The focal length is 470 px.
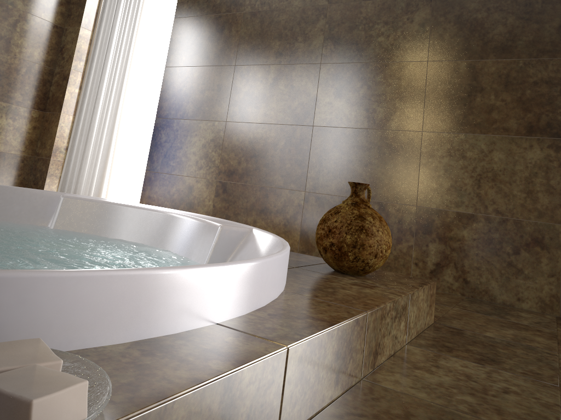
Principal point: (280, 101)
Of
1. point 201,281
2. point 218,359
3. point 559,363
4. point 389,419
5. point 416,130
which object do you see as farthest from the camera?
point 416,130

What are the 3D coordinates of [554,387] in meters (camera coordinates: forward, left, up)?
(1.02, -0.59, -0.62)

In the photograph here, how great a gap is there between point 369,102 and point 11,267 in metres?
1.79

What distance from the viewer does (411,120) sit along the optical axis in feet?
7.66

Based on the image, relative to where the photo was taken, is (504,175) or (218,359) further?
(504,175)

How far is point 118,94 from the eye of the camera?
10.9 ft

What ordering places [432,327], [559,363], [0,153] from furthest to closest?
1. [0,153]
2. [432,327]
3. [559,363]

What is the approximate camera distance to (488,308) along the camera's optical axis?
6.06 feet

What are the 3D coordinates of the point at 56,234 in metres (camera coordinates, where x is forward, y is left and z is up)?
(1.70, 0.80, -0.48)

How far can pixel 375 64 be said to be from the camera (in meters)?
2.50

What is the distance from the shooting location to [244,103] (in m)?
2.85

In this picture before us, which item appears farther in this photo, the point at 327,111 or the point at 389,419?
the point at 327,111

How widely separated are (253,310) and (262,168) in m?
1.86

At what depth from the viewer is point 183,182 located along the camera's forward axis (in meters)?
2.93

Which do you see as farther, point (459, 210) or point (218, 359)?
point (459, 210)

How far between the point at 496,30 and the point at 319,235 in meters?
1.43

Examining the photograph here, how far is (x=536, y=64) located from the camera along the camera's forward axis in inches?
83.4

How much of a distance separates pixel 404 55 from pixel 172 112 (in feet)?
5.04

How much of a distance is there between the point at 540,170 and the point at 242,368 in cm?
186

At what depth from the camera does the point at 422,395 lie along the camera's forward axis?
34.3 inches

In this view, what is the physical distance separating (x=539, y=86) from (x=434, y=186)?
2.11ft

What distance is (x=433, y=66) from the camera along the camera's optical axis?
234cm

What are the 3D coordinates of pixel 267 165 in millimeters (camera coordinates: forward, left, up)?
(2672, 73, -363)
